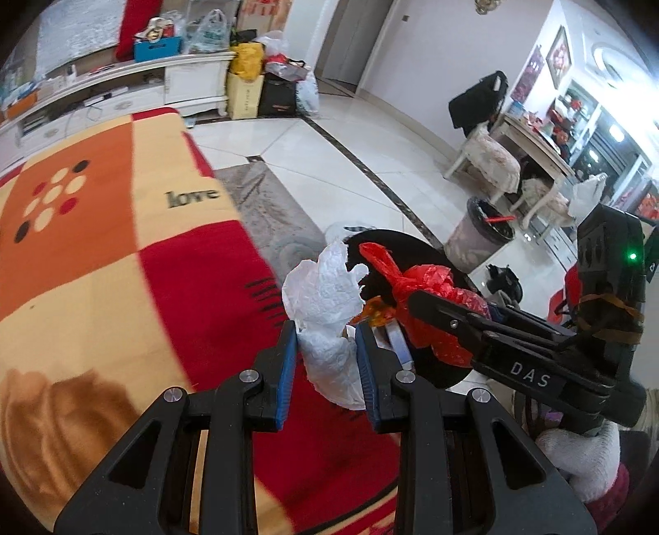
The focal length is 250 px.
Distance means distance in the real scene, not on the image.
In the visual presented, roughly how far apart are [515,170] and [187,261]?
1.984 metres

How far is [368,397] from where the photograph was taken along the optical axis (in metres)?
0.080

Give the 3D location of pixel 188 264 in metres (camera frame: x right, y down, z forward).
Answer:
(-0.110, -0.004, 0.183)

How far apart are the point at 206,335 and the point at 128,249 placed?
110mm

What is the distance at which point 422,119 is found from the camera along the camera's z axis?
7.339 ft

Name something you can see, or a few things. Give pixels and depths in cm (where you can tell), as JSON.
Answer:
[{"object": "red plastic bag", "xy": [427, 278], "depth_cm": 16.9}, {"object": "black trash bin", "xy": [391, 243]}, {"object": "patterned table cover", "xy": [123, 268], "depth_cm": 16.1}, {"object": "crumpled white tissue", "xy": [325, 304], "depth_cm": 11.5}, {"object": "chair", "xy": [486, 161], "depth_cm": 144.3}]

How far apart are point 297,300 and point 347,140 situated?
1.774 meters

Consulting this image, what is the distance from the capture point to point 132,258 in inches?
6.64

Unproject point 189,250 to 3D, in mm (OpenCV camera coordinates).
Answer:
(-115, -16, 191)

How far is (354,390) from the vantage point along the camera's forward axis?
11.2cm

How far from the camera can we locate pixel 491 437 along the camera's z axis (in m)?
0.047

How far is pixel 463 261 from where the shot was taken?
3.535 ft

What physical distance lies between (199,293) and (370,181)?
4.342 feet

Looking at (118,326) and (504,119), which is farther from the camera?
(504,119)

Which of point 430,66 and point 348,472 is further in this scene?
point 430,66

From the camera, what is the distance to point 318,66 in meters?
2.881

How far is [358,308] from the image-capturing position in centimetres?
12.1

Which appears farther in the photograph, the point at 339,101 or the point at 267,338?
the point at 339,101
